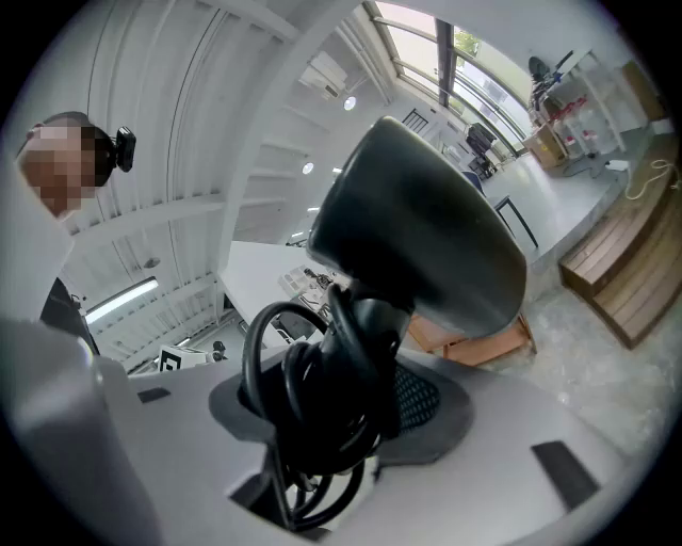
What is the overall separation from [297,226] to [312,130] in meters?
4.66

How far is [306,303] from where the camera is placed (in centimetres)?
280.3

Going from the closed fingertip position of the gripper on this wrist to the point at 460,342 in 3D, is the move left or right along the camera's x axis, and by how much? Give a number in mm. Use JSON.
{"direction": "right", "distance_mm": 886}

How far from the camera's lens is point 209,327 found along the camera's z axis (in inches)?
160.49

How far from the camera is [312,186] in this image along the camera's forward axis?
24.404 feet

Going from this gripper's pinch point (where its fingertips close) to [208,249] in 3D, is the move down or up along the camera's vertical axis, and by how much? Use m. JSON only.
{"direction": "up", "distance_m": 0.380}

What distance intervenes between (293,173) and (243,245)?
4341 millimetres

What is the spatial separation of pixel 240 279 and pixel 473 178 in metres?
3.94

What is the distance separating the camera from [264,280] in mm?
3624

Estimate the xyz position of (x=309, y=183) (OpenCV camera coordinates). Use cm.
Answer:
(-159.7, -412.9, 726.0)

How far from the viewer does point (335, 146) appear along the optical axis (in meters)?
6.08

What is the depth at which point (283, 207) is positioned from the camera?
7.64 m

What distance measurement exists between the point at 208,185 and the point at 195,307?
3323 millimetres

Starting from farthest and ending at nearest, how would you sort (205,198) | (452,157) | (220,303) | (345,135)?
(345,135) > (452,157) > (220,303) > (205,198)

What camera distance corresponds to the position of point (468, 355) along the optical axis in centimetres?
81.6

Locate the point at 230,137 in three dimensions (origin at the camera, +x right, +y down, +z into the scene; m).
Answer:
(-1.141, -1.343, 1.164)

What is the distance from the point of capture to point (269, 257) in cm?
439.1

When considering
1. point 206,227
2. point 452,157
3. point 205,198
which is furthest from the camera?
point 452,157

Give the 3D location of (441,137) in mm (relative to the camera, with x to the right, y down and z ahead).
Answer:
(3708, -4883, 4391)

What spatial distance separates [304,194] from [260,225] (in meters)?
2.67

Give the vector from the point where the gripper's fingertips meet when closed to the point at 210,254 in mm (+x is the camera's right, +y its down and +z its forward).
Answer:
(-2288, -292, 2223)

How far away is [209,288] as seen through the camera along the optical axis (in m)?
3.10

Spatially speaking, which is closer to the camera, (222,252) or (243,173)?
(243,173)

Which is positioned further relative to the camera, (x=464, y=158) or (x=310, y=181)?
(x=310, y=181)

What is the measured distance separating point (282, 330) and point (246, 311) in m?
0.74

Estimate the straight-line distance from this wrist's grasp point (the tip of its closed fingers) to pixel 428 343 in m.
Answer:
0.95

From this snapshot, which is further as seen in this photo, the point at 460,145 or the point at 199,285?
the point at 460,145
